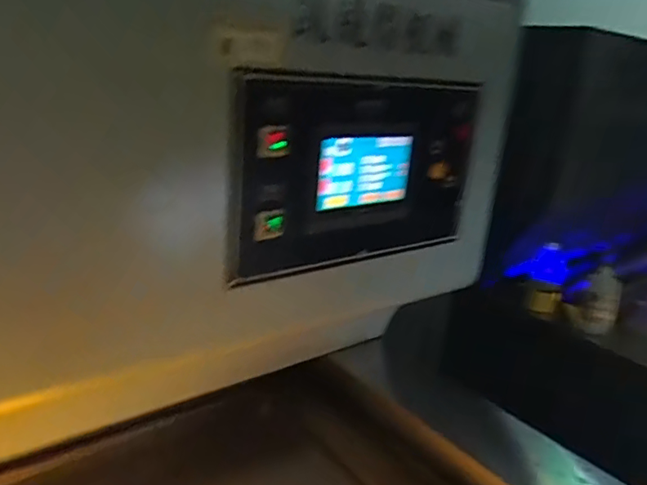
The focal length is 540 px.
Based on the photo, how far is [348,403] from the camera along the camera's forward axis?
1.026 meters

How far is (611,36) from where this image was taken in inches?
49.71

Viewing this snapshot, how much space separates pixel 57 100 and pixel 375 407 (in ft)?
2.364

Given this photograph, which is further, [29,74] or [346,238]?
[346,238]

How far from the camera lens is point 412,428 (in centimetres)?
94.7

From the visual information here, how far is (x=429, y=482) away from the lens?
89.9 centimetres

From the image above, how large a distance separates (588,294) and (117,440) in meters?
1.107

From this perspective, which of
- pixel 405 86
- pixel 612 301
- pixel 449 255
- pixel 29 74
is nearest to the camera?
pixel 29 74

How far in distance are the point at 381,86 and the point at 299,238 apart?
224mm

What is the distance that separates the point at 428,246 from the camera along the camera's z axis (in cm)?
88.5

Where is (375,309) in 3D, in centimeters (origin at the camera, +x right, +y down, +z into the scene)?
(8.8, 11.3, 92.5)

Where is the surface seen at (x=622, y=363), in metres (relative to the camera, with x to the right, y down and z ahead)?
(0.716, 0.291, 1.307)

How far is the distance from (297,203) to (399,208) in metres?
0.188

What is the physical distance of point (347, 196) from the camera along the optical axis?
731mm

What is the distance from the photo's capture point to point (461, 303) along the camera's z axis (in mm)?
1440

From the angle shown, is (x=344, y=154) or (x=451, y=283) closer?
(x=344, y=154)

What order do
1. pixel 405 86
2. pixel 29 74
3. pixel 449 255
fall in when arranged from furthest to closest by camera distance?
pixel 449 255, pixel 405 86, pixel 29 74

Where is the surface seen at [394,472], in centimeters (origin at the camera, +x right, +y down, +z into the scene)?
(11.9, 38.7, 91.7)

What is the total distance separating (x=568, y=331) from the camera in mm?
1340

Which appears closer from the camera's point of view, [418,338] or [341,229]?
[341,229]

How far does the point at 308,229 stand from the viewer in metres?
0.705

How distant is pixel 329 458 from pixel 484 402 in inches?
23.91

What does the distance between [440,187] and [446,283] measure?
20.1 cm
